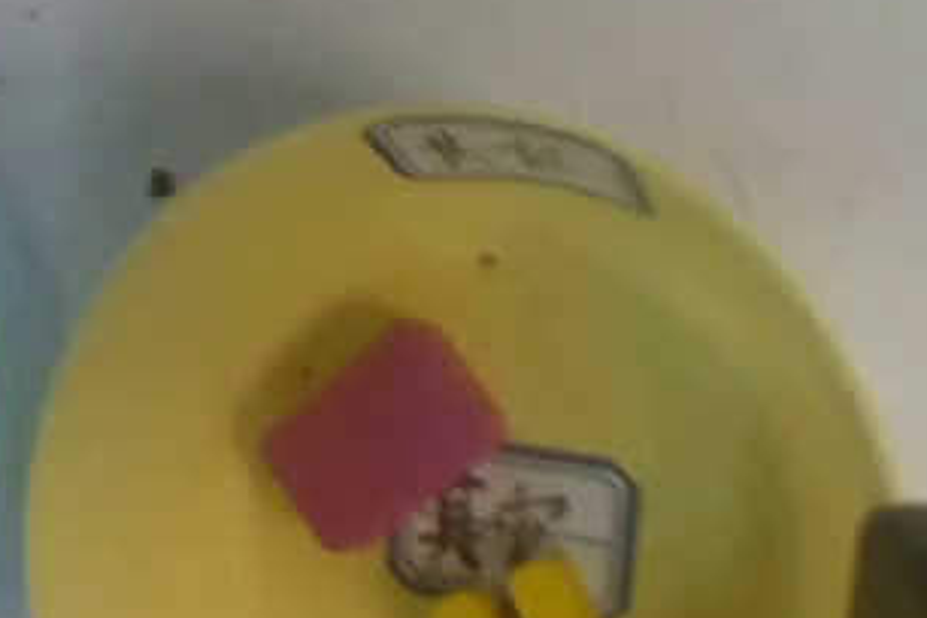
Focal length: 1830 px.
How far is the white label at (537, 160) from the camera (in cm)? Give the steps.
Physical size ≈ 3.7 cm
Edge pixels: (367, 134), (636, 176)
Size in pixels = √((636 - 367)² + (176 - 134)²) = 272 px
Depth = focal length · physical size / size in pixels = 1830 · 3.7 / 272 = 24.9 cm
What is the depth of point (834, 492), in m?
0.249
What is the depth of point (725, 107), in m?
0.276
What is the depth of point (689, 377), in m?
0.273
